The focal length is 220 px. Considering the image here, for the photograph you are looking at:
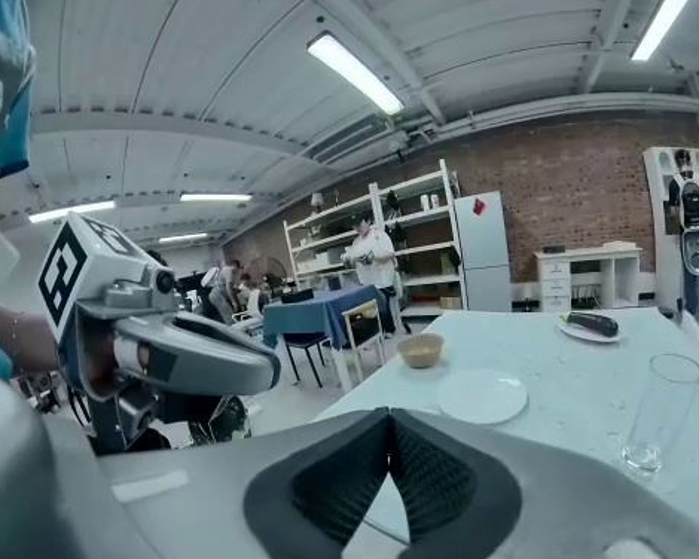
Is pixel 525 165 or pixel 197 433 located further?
pixel 525 165

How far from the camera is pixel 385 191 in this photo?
2817 mm

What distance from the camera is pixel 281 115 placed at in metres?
2.31

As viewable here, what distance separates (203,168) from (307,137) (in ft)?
5.32

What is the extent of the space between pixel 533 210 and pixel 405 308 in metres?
2.21

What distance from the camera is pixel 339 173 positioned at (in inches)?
152.70

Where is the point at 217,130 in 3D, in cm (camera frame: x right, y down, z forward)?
(-147.1, -162.4, 211.7)

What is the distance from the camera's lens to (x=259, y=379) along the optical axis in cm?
12.5

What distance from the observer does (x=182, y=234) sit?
4.99m

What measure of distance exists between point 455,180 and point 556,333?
2.86 meters

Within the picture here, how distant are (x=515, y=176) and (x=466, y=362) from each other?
119.51 inches

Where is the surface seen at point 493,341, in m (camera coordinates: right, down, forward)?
(0.359, 0.154, 0.481)

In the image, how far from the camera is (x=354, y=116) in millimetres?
2551

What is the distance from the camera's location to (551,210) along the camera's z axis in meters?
2.09

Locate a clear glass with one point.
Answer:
[656,409]

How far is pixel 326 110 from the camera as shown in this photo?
2.39 metres

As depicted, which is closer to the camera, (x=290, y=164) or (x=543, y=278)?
(x=543, y=278)

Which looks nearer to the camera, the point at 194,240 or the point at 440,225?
the point at 440,225
